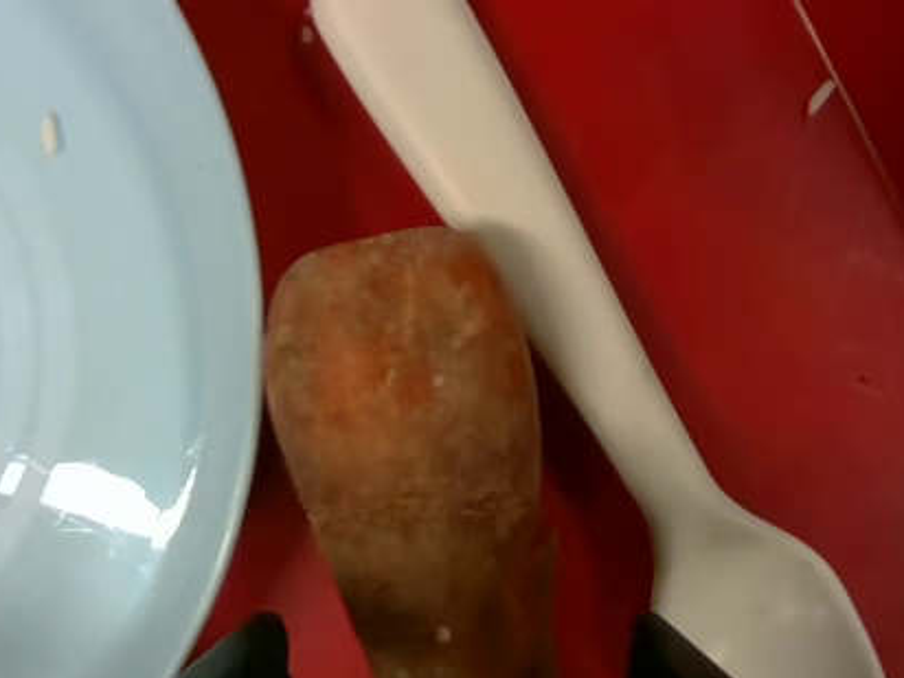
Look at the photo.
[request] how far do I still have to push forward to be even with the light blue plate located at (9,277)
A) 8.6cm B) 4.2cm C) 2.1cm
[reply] B) 4.2cm
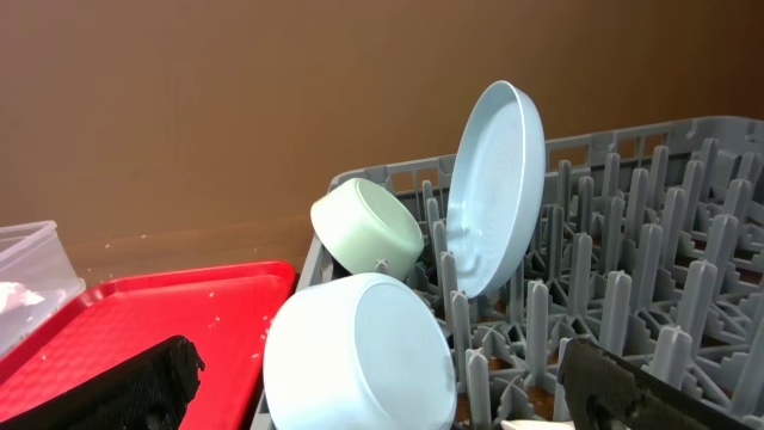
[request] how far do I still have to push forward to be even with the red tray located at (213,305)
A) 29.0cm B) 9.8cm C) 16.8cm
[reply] A) 29.0cm
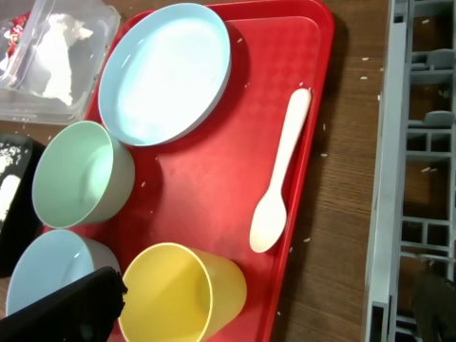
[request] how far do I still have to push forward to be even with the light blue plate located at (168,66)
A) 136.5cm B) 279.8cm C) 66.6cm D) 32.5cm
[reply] D) 32.5cm
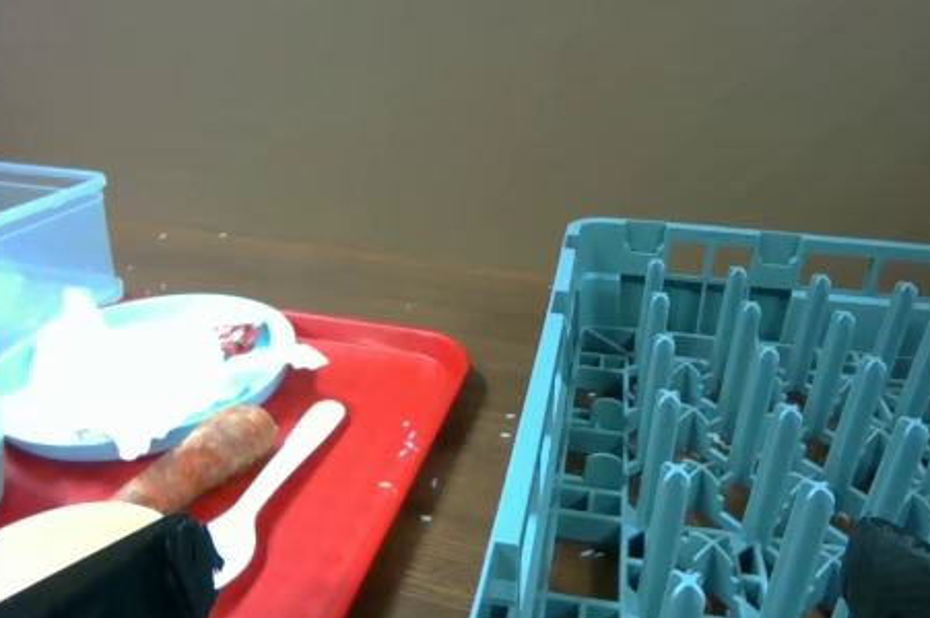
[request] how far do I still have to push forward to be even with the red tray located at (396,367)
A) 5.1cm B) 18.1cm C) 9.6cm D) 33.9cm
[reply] D) 33.9cm
